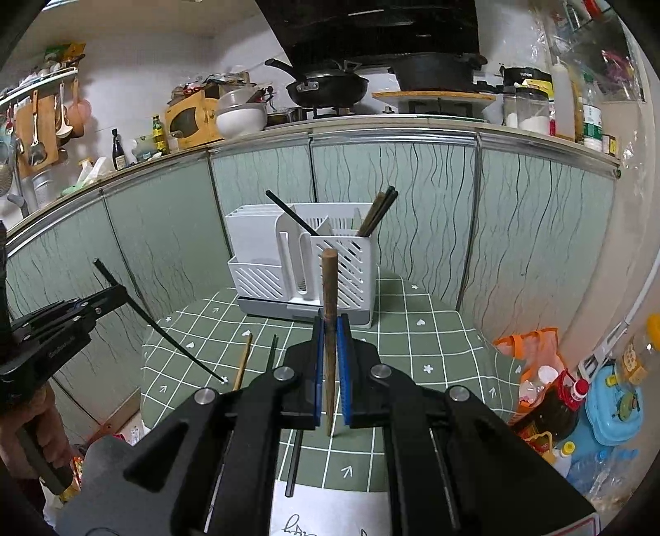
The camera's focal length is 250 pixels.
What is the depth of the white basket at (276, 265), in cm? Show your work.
True size: about 16.7 cm
Edges: (300, 203), (300, 304)
Apparent size = 304 - 203 = 101 px
Depth = focal length * true size / apparent size = 250 * 16.7 / 101 = 41.3 cm
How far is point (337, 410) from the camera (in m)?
0.279
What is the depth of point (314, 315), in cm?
40.2
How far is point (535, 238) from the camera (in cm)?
48.2
